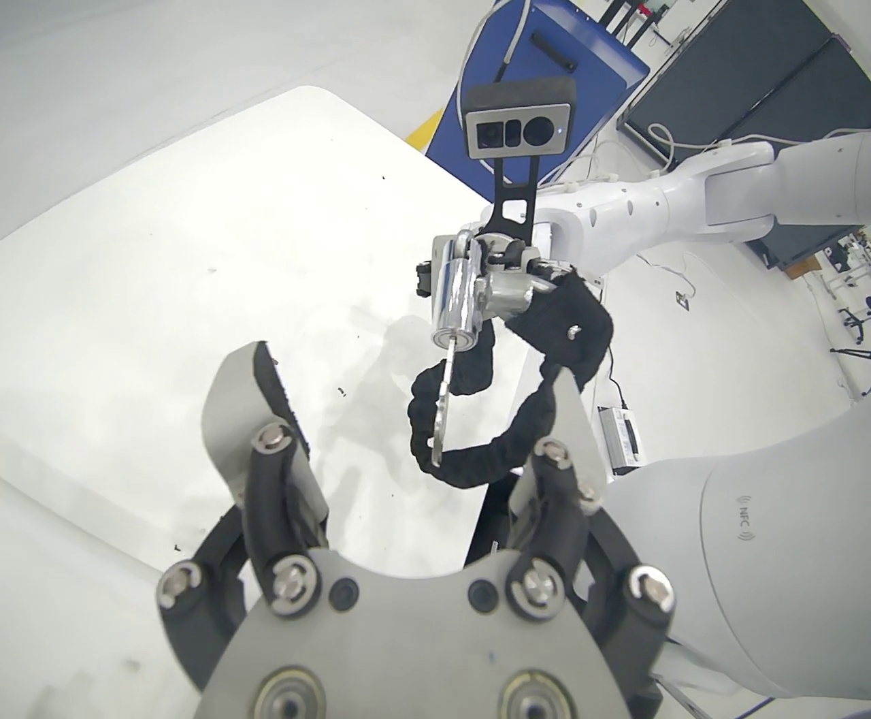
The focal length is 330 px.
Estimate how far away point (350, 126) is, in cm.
59.0
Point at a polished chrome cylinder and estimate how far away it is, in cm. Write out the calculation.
Pixel: (458, 318)
Endpoints: (435, 289), (477, 291)
Apparent size = sqrt((477 - 435)^2 + (291 - 289)^2) = 42 px
Real size: about 1.7 cm
Distance from the camera = focal length * real size / apparent size = 330 * 1.7 / 42 = 13.4 cm
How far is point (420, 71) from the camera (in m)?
2.125
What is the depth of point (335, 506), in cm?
32.0
